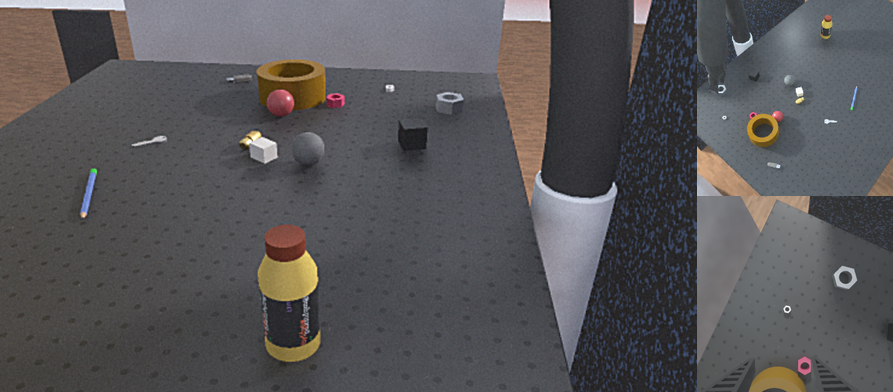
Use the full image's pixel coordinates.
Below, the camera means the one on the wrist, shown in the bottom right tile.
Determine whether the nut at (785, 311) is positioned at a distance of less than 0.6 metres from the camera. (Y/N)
Y
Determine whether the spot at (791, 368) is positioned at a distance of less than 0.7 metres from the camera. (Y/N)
Y
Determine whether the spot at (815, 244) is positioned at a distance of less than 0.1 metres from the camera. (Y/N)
N
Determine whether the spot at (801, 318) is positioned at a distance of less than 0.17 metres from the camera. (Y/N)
N
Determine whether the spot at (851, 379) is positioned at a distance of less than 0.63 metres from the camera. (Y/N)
Y
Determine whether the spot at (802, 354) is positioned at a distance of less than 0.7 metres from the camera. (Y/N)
Y
